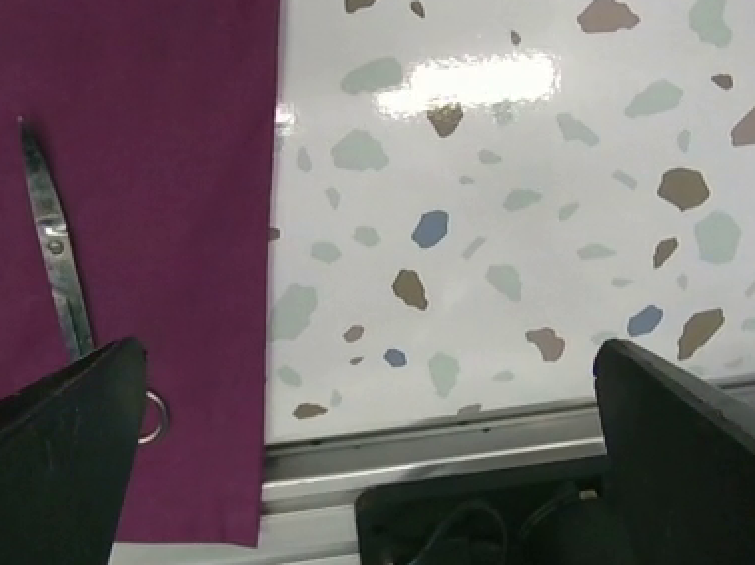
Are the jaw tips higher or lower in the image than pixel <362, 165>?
In the image, the jaw tips appear lower than pixel <362, 165>.
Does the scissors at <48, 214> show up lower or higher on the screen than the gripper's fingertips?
The scissors at <48, 214> is higher in the image.
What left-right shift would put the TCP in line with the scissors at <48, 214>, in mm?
Probably 111 mm left.
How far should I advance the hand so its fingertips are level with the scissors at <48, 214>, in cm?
Approx. 10.2 cm.
